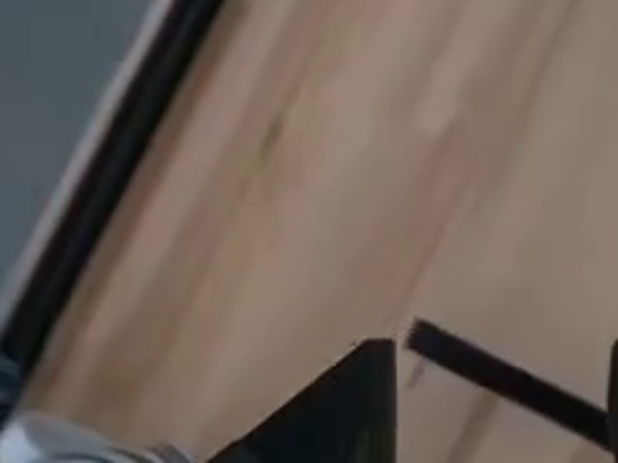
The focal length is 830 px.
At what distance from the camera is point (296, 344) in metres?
0.461

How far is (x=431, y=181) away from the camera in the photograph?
449 mm

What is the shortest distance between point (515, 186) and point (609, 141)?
5.6cm

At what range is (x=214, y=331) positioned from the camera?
47.6cm

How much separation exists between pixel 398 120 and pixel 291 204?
76 millimetres

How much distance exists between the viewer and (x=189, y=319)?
0.481 meters

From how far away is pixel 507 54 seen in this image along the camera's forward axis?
44.4 cm

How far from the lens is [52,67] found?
1.538 m

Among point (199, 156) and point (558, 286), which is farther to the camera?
point (199, 156)

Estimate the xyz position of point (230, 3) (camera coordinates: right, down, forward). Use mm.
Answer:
(-44, -133, 496)

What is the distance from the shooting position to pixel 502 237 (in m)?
0.434

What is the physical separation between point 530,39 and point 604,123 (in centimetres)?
6.2

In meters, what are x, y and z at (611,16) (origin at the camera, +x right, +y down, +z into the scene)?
(0.165, -0.117, 0.430)

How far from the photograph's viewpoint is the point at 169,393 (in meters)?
0.479

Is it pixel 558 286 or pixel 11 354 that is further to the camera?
pixel 11 354

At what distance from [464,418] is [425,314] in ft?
0.194

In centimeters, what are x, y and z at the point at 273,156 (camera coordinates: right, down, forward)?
(-1.8, -4.2, 47.8)

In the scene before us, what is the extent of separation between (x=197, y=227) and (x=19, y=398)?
5.57 inches

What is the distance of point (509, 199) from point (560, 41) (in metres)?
0.091

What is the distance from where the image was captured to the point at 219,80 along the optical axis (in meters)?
0.492
